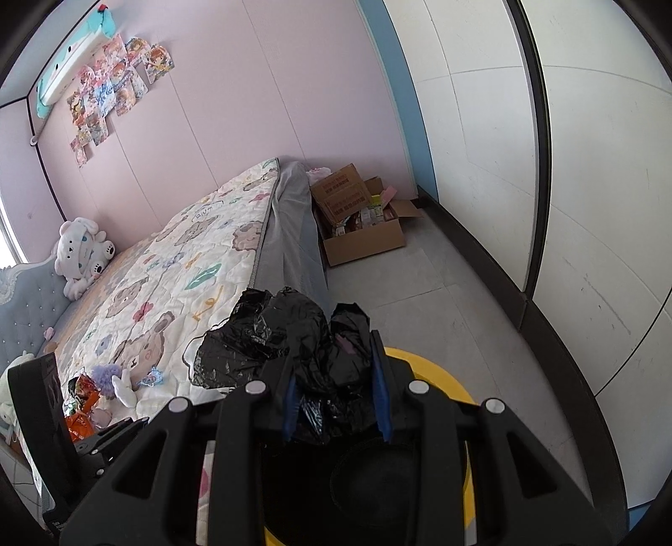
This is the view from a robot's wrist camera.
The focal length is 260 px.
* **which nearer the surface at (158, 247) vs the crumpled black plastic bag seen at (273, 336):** the crumpled black plastic bag seen at (273, 336)
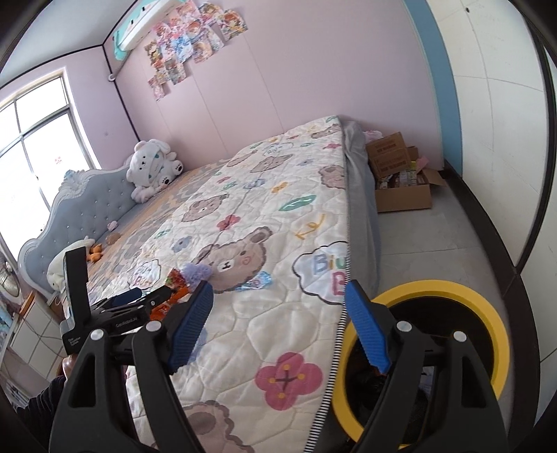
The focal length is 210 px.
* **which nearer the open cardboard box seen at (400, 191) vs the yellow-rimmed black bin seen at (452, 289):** the yellow-rimmed black bin
